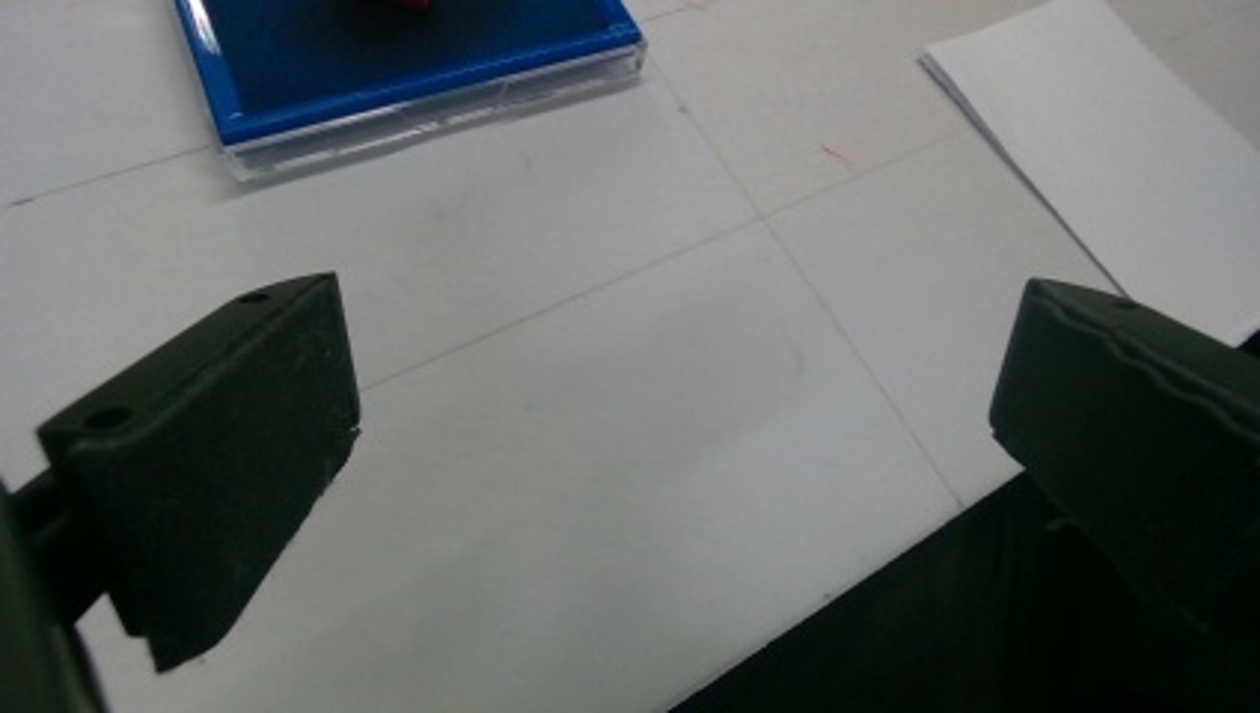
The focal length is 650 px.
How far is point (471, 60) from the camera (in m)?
0.201
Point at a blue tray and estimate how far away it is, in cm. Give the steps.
Position in the image: (408, 69)
Opposite edges: (203, 92), (583, 92)
Size in pixels = 583 - 203 = 380 px
Physical size ≈ 11.4 cm
Distance = focal length × physical size / size in pixels = 650 × 11.4 / 380 = 19.5 cm
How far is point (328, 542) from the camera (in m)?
0.156
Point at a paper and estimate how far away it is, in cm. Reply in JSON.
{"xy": [1098, 158], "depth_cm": 24.4}
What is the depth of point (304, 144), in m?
0.191
